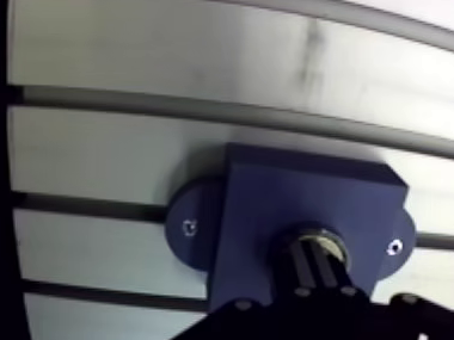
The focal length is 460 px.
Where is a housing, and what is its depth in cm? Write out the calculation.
Pixel: (257, 216)
Edges: (165, 232), (405, 209)
Span in the image = sqrt((405 - 165)**2 + (232 - 209)**2) = 241 px
Physical span ~ 10.3 cm
Depth = focal length * physical span / span in the image = 460 * 10.3 / 241 = 19.7 cm
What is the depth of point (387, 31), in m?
0.177
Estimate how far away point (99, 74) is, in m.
0.174
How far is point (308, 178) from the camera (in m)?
0.175
